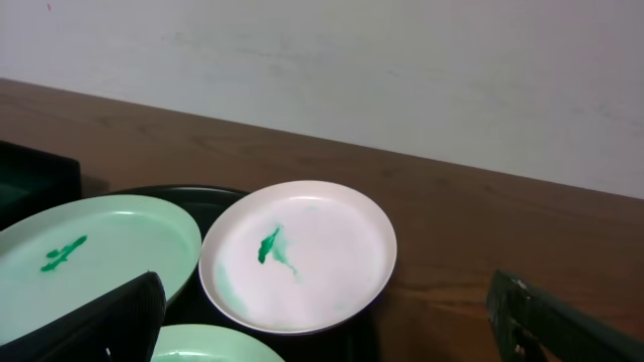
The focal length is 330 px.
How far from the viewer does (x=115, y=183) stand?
41.9cm

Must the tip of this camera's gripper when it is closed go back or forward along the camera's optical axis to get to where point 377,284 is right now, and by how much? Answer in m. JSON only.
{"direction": "forward", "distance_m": 0.178}

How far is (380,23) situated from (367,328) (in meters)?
0.45

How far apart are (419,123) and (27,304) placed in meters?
0.55

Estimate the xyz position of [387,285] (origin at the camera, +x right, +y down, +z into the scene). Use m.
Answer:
(0.069, 0.105, 0.325)

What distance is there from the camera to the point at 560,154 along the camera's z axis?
53.6 cm

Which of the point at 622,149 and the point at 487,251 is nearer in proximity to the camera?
the point at 487,251

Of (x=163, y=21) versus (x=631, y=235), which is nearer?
(x=631, y=235)

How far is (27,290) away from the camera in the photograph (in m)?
0.27

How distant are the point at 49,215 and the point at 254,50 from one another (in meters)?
0.40

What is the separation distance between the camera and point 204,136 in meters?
0.57

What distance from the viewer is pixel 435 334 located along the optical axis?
282 mm

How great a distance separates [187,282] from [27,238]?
16.1cm

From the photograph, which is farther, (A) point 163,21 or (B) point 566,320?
(A) point 163,21

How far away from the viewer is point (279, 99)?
608 millimetres

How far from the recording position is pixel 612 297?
1.125 feet

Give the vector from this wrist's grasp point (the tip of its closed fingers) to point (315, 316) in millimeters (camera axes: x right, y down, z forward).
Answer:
(-3, 76, 170)

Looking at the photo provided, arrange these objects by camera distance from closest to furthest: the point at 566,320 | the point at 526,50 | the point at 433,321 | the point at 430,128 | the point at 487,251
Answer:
the point at 566,320, the point at 433,321, the point at 487,251, the point at 526,50, the point at 430,128

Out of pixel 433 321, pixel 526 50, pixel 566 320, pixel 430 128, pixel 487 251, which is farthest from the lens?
pixel 430 128

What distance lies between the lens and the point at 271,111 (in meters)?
0.62

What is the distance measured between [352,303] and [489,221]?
268mm

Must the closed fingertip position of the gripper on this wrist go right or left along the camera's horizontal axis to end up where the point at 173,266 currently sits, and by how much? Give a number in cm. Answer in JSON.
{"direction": "left", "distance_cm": 13.6}

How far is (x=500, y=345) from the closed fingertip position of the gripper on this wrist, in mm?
51

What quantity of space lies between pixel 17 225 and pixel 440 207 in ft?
1.57

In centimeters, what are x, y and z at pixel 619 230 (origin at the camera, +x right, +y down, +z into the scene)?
(42.2, 7.2, 45.4)

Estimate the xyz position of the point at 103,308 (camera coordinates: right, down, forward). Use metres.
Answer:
(-0.047, 0.028, 0.071)

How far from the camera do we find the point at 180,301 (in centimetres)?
28.0
